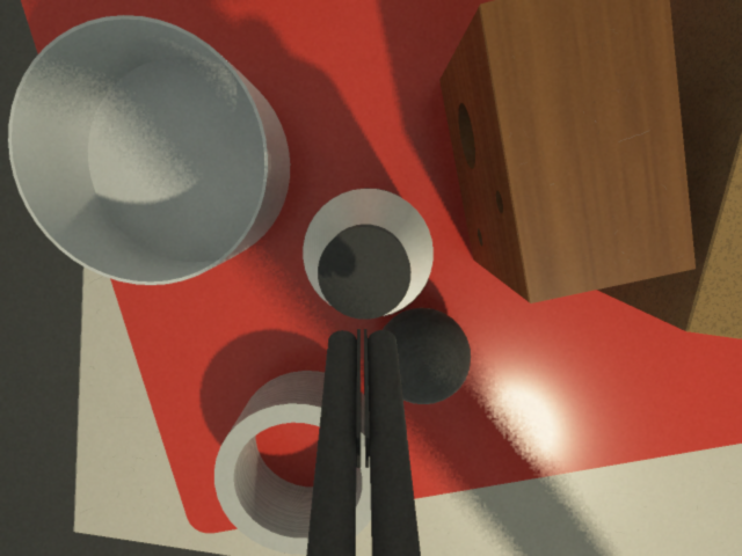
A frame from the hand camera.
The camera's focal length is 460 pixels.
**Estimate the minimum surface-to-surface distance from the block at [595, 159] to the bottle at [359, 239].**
3 cm

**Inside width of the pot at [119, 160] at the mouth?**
12 cm

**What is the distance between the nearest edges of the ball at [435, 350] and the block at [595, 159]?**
3 cm

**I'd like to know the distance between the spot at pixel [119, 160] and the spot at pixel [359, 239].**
21 cm

